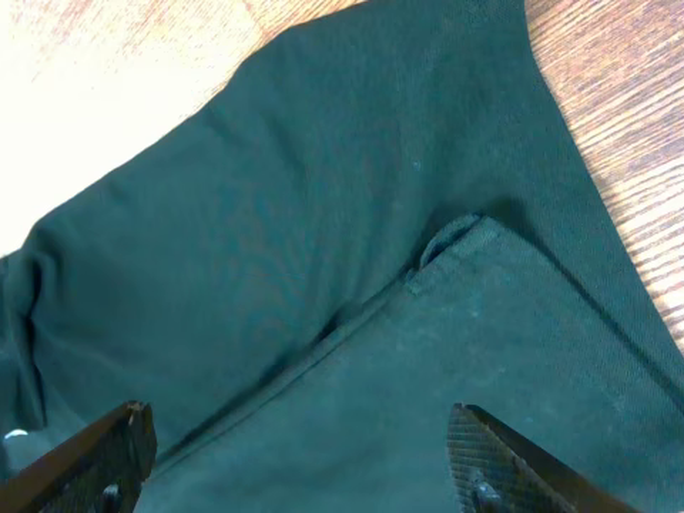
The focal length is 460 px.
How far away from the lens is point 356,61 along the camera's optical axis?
0.723 feet

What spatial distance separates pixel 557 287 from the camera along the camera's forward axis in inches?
8.16

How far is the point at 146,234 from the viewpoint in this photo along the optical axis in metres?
0.29

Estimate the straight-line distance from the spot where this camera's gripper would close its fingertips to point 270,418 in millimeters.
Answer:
194

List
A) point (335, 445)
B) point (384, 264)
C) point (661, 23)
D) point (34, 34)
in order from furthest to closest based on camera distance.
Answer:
point (34, 34), point (335, 445), point (384, 264), point (661, 23)

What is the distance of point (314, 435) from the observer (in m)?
0.27

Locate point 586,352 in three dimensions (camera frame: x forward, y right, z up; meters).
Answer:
(0.209, 0.105, -0.042)

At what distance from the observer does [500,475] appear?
7.5 centimetres

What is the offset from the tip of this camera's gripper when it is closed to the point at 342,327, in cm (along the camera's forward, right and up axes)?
(14.9, 0.9, -0.2)

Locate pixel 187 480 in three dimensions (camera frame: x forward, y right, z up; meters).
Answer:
(0.309, -0.107, -0.155)

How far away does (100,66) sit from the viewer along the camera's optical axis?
0.909 feet

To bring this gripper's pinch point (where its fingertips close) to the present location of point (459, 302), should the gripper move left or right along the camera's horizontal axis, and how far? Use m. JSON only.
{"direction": "right", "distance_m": 0.063}

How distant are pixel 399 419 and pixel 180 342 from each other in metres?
0.15

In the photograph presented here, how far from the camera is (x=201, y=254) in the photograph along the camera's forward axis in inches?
10.88

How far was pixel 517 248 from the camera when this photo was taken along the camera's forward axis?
0.665 feet

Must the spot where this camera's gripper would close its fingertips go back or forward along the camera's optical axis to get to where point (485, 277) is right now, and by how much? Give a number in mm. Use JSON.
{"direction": "forward", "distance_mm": 117}

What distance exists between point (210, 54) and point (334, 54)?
7.5cm

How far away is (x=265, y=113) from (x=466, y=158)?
0.10 m

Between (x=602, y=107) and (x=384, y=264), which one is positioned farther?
(x=384, y=264)

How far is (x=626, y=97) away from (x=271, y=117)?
0.514ft

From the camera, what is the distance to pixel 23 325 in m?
0.34

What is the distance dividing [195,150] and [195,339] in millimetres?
119

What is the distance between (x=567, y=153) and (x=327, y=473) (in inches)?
8.34

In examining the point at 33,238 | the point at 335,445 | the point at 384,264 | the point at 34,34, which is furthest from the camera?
the point at 33,238

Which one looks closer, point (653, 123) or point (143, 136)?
point (653, 123)

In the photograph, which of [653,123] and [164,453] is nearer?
[653,123]

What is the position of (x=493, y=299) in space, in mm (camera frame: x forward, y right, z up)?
(218, 69, -20)
